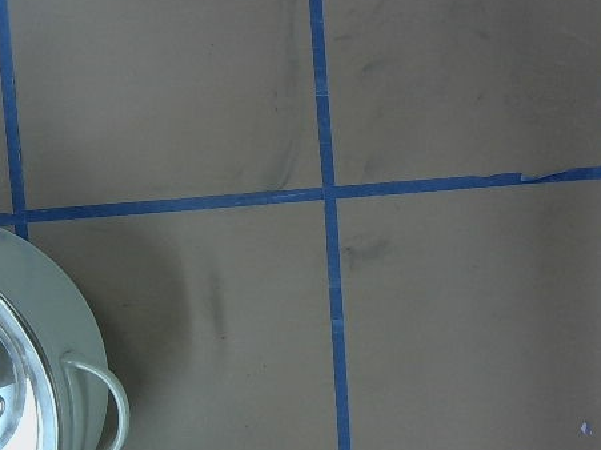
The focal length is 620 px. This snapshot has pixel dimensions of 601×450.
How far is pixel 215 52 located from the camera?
47.8 centimetres

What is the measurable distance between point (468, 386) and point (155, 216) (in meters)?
0.29

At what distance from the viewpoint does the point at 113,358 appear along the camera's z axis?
0.48 m

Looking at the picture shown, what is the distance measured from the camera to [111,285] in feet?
1.57

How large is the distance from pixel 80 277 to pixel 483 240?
1.054ft

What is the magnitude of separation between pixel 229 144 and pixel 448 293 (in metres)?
0.21

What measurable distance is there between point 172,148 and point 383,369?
244 mm

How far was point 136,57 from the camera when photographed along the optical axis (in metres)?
0.47

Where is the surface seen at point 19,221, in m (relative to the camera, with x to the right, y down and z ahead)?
(-0.220, -0.003, 0.470)

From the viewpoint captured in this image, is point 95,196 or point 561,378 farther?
point 561,378

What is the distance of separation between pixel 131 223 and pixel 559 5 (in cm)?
37.6

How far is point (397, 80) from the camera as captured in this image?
491mm

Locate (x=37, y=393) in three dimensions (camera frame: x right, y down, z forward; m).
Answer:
(-0.152, 0.098, 0.346)

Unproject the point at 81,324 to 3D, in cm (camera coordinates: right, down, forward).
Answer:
(-15.2, 6.9, 41.8)

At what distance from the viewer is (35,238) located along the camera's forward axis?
472 millimetres

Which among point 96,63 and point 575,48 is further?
point 575,48

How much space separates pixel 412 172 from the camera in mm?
495

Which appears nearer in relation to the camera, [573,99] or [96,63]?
[96,63]

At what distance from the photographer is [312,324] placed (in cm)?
49.3

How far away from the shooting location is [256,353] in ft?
1.61

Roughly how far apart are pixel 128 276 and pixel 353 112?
8.64 inches
